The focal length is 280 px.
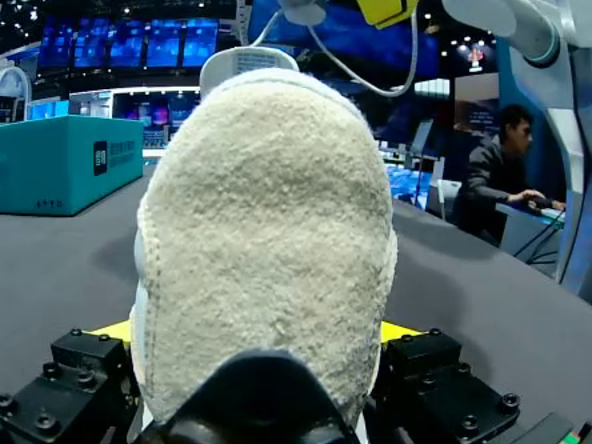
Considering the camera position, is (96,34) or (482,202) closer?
(482,202)

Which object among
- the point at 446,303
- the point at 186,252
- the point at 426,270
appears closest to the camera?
the point at 186,252

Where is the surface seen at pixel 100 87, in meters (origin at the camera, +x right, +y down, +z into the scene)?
(-3.727, -2.641, 4.049)

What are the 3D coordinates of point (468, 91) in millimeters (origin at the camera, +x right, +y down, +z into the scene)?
(2903, -2105, 3652)

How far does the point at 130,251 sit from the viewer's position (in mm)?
234

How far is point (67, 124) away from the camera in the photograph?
0.843 feet

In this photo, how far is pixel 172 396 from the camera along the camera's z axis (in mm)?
50

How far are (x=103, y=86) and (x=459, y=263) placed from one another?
19.821 feet

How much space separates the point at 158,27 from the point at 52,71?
2439mm

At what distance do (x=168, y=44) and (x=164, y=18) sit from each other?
2.053ft

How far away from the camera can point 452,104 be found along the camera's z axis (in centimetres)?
388.9

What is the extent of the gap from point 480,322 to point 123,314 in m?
0.255

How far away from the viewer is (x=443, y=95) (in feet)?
12.570

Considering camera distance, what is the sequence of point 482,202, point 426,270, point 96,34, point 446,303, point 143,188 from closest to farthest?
point 446,303
point 426,270
point 143,188
point 482,202
point 96,34

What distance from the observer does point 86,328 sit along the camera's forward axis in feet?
0.409

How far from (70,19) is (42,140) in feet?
21.093

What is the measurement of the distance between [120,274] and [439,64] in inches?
204.43

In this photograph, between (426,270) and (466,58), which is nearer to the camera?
(426,270)

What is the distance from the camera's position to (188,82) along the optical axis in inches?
181.87

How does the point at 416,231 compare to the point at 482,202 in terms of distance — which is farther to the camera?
the point at 482,202

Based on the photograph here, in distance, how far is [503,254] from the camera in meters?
0.329

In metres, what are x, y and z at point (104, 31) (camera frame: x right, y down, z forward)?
(-3.628, -3.768, 3.605)

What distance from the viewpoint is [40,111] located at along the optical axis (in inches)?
148.84
